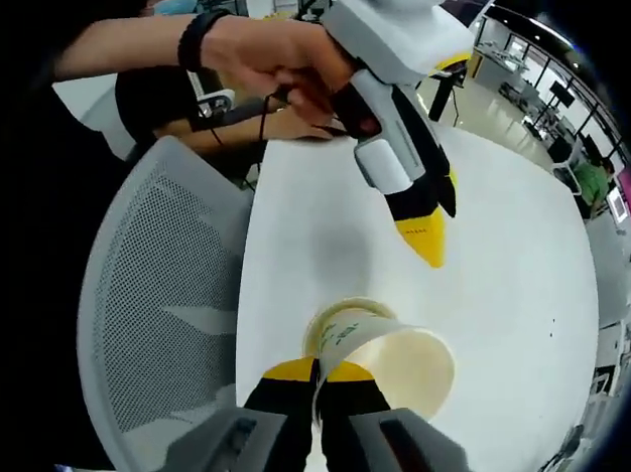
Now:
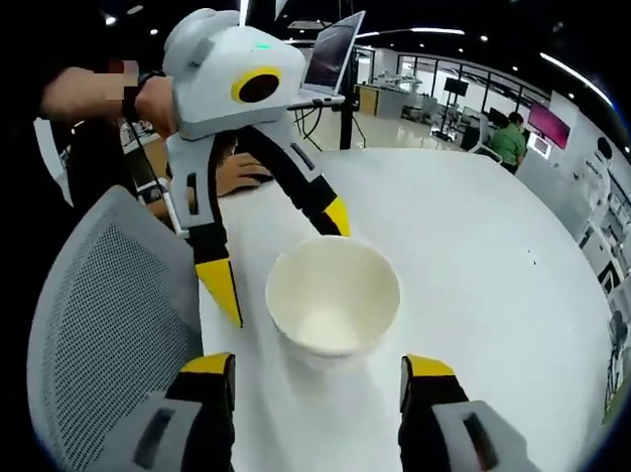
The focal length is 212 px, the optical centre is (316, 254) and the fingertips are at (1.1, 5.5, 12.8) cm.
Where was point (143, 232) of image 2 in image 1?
[193, 179]
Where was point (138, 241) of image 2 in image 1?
[188, 188]
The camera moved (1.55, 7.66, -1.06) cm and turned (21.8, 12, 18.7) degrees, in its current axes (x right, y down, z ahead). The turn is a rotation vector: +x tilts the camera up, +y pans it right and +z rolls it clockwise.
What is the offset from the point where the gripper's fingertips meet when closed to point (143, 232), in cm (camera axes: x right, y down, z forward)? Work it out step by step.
Same point in image 1: (193, 179)
Lens distortion: large, but it has little effect on this depth
Corrected for the turn = (193, 179) rotated by (-21.8, -12, -18.7) degrees = (122, 313)
Shift in y = 313 − 232 = 81 px
Pixels from centre = 313 − 254 = 59 px
Depth = (focal length × move down − pixels from centre × move ahead) / shift = (212 × 7.66 − 59 × (-1.06)) / 81 = (1623.92 − (-62.54)) / 81 = 1686.46 / 81 = 20.8 cm
Right of the camera ≈ -22.7 cm
Down from the camera ≈ -2.8 cm
Offset = (right, down, depth) − fingertips = (-22.7, -2.8, 20.8) − (1.1, 5.5, 12.8) = (-23.8, -8.3, 8.0) cm
Is that point where the fingertips would close? no
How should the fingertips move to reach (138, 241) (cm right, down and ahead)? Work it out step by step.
Same point in image 1: (188, 188)
Lens distortion: large, but it has little effect on this depth
Corrected for the turn = (188, 188) rotated by (-21.8, -12, -18.7) degrees = (116, 325)
Shift in y = 325 − 241 = 84 px
Pixels from centre = 325 − 254 = 71 px
Depth = (focal length × move down − pixels from centre × move ahead) / shift = (212 × 7.66 − 71 × (-1.06)) / 84 = (1623.92 − (-75.26)) / 84 = 1699.18 / 84 = 20.2 cm
Right of the camera ≈ -23.1 cm
Down from the camera ≈ -1.7 cm
Offset = (right, down, depth) − fingertips = (-23.1, -1.7, 20.2) − (1.1, 5.5, 12.8) = (-24.2, -7.2, 7.4) cm
Is that point where the fingertips would close? no
